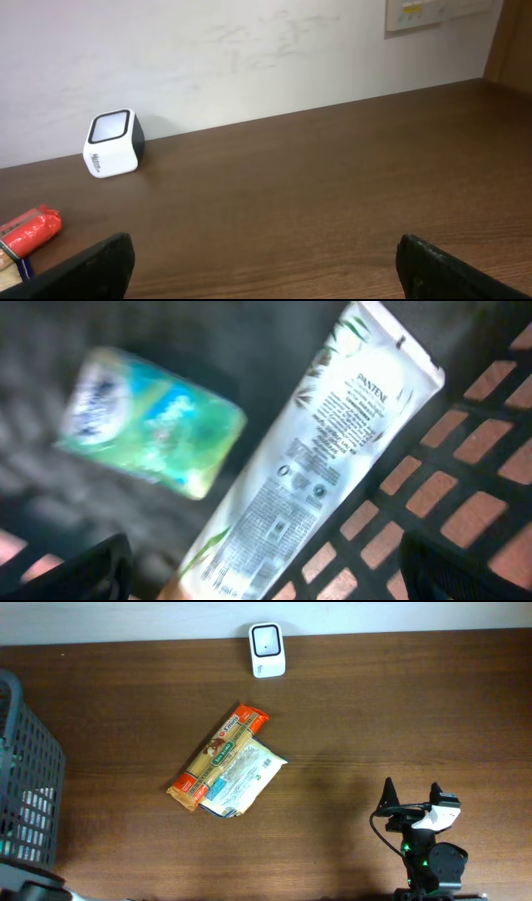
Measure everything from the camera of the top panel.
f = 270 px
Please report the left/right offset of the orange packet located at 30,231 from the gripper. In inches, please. Left: 12.4 in
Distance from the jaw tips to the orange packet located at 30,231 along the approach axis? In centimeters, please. Around 20.6 cm
